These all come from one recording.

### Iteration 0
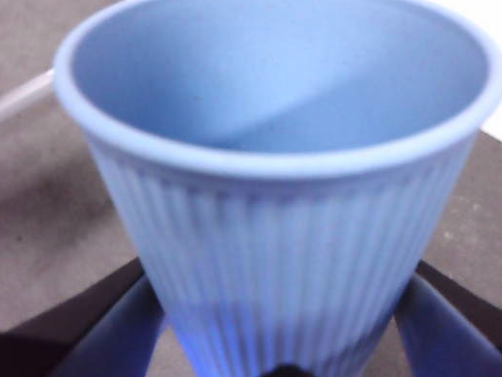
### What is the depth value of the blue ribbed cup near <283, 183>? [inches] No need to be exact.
2


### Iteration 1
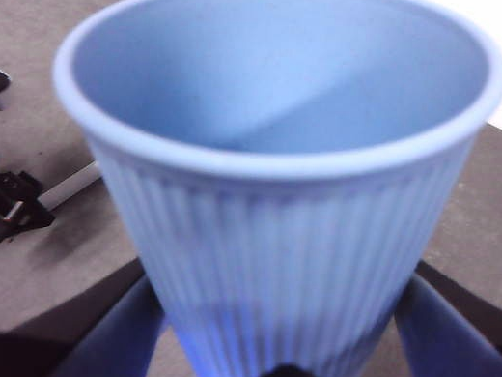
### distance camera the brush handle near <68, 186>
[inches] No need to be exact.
20

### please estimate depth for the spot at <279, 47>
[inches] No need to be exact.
4

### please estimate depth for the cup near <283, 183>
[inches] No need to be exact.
2

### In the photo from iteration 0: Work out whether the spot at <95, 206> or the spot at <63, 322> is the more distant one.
spot at <95, 206>

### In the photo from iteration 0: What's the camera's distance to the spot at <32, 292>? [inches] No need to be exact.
16

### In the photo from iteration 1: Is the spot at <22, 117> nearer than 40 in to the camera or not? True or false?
true

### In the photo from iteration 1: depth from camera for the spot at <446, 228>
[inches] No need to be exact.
21

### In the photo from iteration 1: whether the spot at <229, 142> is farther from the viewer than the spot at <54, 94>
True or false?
false

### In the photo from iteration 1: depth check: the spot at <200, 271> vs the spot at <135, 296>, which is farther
spot at <135, 296>

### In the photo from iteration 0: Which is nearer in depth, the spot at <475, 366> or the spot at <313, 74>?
spot at <475, 366>

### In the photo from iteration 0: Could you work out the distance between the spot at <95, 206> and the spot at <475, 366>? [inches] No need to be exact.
18

